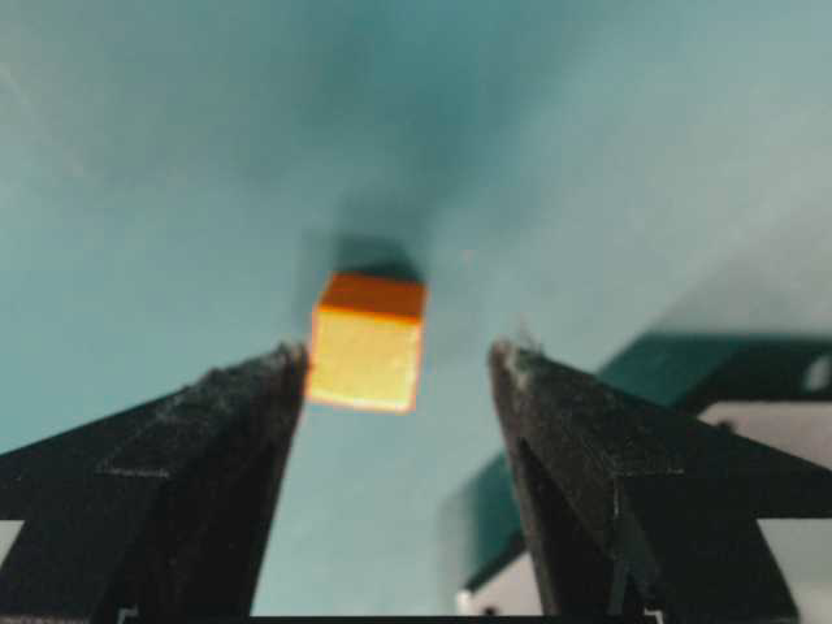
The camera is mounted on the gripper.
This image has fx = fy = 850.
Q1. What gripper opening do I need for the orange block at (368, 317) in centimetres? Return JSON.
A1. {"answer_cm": 2.6}

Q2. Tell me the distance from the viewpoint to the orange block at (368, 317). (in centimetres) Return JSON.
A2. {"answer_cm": 19.7}

